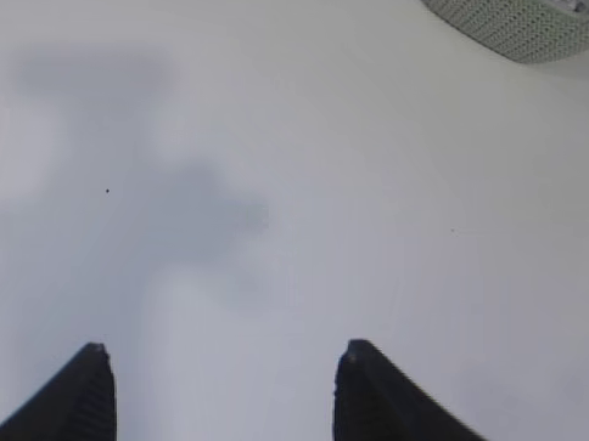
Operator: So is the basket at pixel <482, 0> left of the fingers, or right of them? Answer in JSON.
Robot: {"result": "right"}
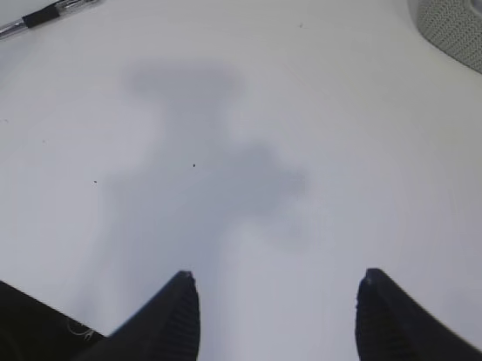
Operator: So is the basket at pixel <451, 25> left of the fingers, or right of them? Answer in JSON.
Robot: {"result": "right"}
